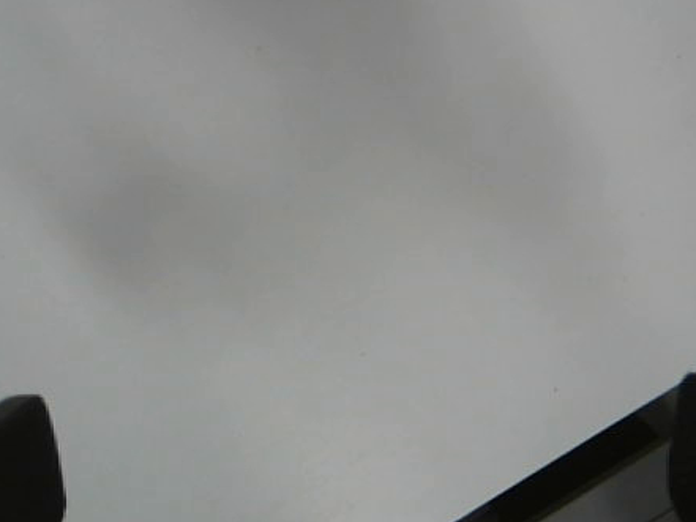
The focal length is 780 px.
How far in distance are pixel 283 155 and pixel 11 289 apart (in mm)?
92

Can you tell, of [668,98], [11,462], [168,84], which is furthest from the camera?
[668,98]

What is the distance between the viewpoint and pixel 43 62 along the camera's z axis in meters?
0.23

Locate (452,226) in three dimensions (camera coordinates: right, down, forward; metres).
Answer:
(0.034, -0.011, 0.255)

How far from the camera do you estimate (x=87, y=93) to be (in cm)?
23.3

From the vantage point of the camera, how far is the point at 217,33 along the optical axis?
9.22 inches

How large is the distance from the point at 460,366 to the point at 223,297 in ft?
0.27

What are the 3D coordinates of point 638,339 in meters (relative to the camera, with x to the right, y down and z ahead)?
(0.102, 0.028, 0.272)

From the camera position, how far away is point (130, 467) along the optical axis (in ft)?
0.85

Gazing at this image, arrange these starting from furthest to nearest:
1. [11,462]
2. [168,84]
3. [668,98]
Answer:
[668,98] → [168,84] → [11,462]

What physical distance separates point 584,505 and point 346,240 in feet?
1.00

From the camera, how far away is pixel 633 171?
0.852 ft

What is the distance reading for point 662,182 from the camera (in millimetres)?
262

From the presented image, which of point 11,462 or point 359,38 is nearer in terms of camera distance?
point 11,462

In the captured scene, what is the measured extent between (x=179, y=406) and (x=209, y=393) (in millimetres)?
10

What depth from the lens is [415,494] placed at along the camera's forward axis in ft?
0.90

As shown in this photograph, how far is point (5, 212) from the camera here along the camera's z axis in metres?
0.24

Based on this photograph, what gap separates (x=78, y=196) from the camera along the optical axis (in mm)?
239

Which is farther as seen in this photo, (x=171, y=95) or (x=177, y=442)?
(x=177, y=442)

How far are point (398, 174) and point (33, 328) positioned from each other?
0.12 m

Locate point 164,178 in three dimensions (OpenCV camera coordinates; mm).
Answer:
(-56, -25, 241)

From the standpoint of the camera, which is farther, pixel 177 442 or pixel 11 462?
pixel 177 442

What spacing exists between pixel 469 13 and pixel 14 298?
0.542 ft
